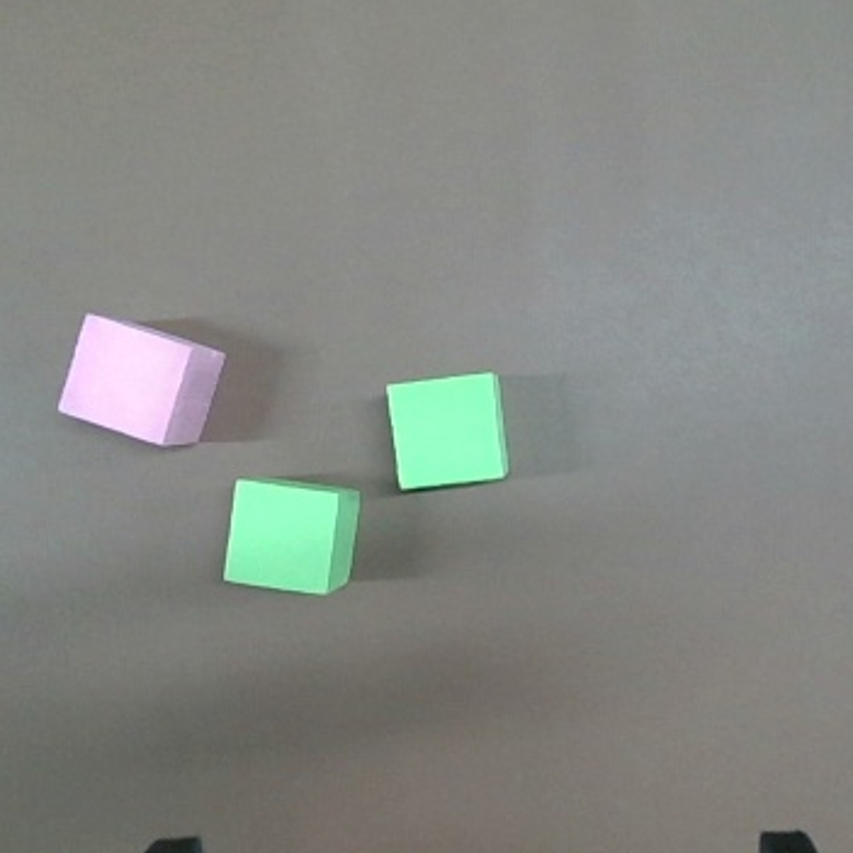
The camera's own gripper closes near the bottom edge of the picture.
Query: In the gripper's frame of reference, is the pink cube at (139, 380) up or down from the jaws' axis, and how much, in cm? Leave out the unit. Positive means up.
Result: 8.7
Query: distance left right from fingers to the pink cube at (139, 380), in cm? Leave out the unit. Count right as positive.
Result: -21.5
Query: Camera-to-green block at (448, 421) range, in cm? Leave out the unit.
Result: 52.7
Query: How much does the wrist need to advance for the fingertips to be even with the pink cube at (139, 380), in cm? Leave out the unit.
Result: 37.9
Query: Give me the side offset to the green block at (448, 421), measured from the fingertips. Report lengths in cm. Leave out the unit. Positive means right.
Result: -4.1
